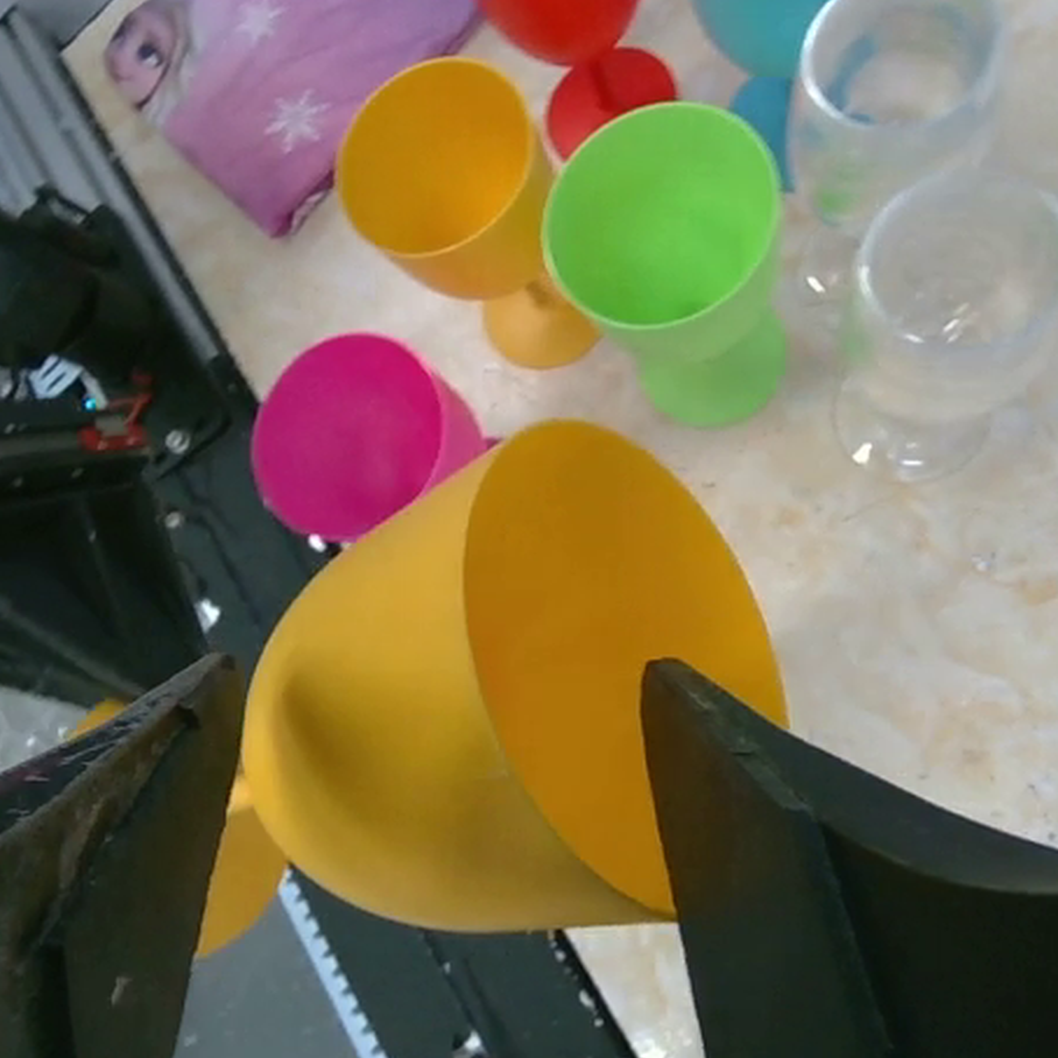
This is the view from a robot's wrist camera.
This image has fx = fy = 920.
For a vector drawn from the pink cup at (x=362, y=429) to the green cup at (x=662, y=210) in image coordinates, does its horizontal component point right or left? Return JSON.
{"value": "right"}
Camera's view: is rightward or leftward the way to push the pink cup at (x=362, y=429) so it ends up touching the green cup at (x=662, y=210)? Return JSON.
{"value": "rightward"}
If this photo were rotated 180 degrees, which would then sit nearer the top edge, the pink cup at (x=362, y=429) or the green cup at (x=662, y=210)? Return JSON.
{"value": "the pink cup"}
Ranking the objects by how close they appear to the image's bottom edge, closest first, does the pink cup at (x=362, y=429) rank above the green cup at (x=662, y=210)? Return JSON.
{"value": "yes"}
